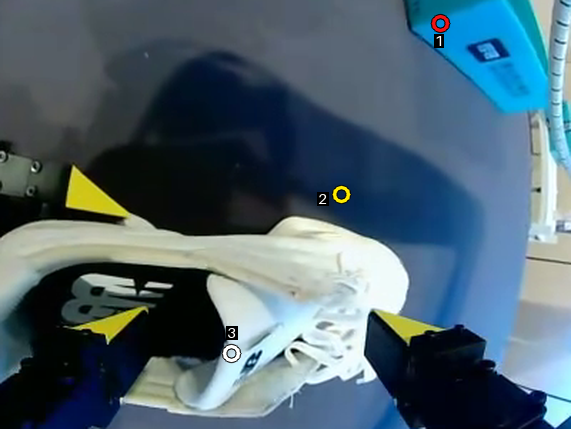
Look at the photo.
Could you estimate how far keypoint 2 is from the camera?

Approximately 25.8 centimetres

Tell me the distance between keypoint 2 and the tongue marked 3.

Approximately 19.3 centimetres

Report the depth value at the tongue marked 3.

Approximately 8.7 centimetres

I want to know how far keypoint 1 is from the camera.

Approximately 27.9 centimetres

